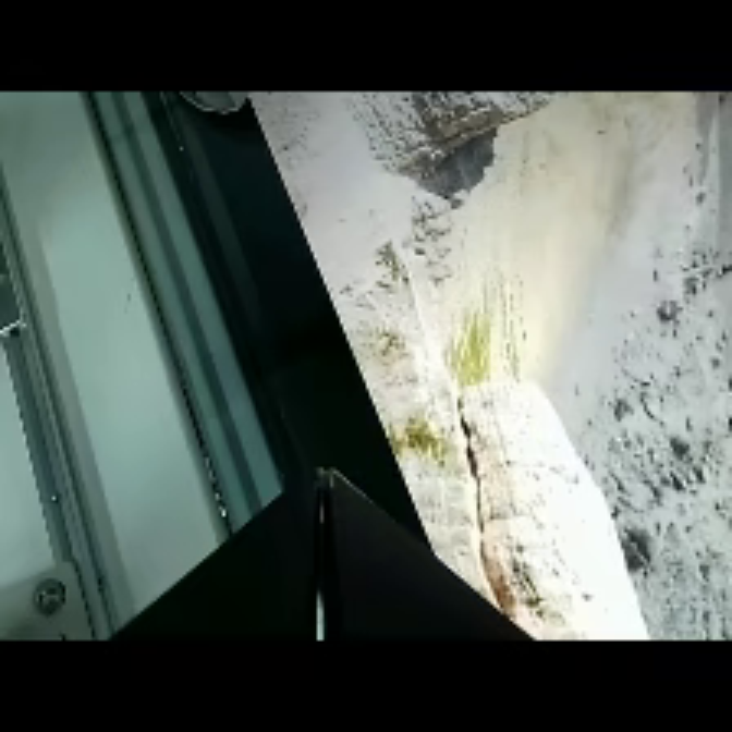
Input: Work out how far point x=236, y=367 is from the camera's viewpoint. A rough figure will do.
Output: About 0.45 metres
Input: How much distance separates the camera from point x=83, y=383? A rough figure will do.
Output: About 0.50 metres
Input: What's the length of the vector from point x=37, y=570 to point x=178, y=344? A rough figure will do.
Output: About 0.17 metres
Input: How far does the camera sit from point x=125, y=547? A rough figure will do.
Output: About 0.46 metres
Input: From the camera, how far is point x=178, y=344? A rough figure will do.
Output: About 0.48 metres
